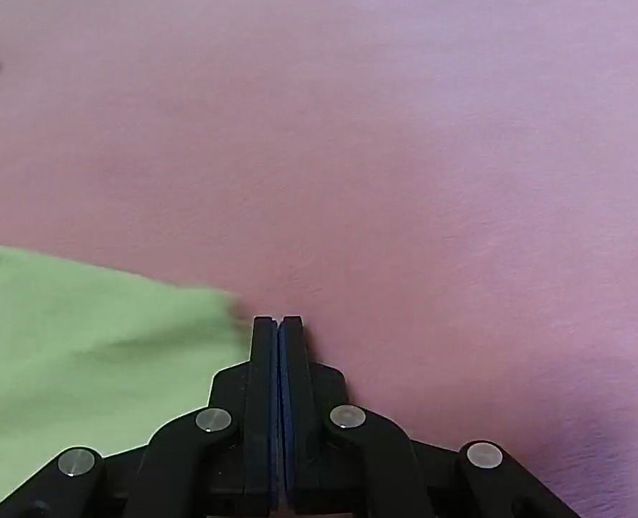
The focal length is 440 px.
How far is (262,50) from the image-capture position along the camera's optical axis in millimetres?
176

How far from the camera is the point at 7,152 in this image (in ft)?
0.628

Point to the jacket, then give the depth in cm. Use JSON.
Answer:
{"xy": [3, 376], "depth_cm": 12.3}

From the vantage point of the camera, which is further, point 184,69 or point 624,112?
point 184,69

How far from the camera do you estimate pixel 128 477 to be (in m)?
0.064

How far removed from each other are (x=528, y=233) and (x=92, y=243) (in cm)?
14.5

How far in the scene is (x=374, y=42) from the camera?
16.4cm

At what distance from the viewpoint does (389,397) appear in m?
0.102

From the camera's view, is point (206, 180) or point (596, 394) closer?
point (596, 394)

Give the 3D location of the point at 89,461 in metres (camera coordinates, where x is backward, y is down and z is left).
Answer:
(-0.064, 0.037, 0.039)

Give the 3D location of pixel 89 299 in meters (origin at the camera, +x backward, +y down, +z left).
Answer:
(-0.131, 0.015, 0.076)

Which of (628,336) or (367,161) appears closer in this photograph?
(628,336)

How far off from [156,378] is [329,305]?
2.09 inches

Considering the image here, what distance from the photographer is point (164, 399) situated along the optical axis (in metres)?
0.112

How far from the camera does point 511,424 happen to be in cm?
9.3

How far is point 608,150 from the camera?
0.121 m

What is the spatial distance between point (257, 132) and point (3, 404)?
0.136 metres

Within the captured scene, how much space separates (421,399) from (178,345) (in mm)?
67
